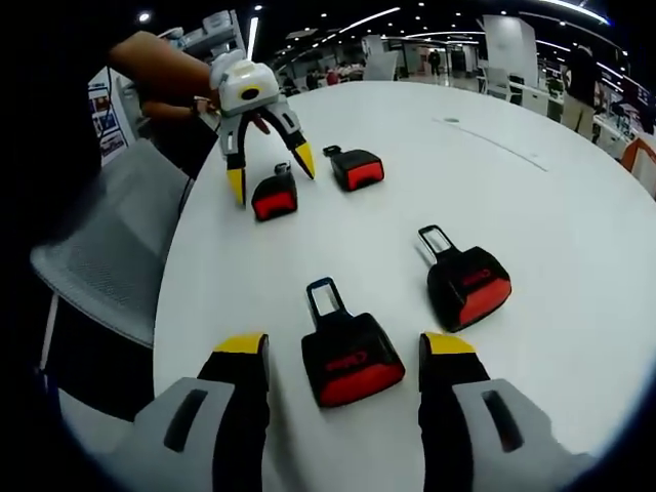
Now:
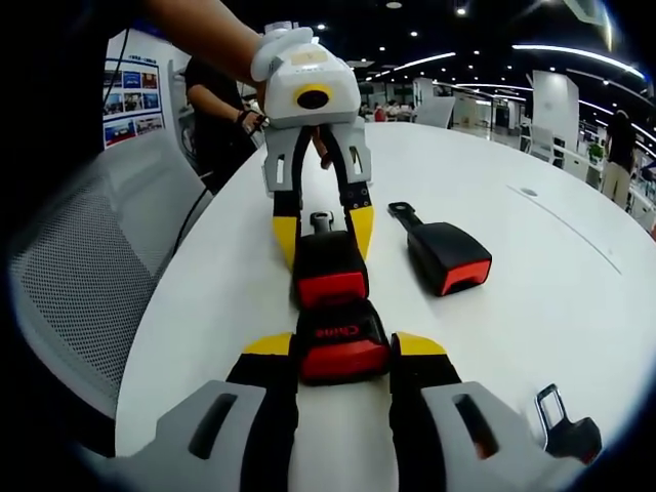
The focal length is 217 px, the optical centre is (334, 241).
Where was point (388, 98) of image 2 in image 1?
[339, 60]
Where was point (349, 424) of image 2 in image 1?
[295, 262]
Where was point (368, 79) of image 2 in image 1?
[315, 46]
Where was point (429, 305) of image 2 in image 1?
[343, 197]
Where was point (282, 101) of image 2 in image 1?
[231, 99]
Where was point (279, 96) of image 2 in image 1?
[229, 97]
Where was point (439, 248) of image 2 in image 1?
[344, 162]
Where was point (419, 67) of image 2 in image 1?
[365, 25]
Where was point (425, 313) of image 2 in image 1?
[340, 201]
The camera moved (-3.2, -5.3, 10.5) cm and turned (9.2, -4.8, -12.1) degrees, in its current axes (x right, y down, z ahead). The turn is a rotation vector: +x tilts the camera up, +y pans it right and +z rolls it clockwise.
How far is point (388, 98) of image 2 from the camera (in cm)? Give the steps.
Same point in image 1: (339, 60)
Lens distortion: too large to triangulate
Depth by eye ≈ 510.9 cm
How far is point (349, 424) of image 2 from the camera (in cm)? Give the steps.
Same point in image 1: (295, 262)
Lens distortion: too large to triangulate
Depth by eye ≈ 8.2 cm
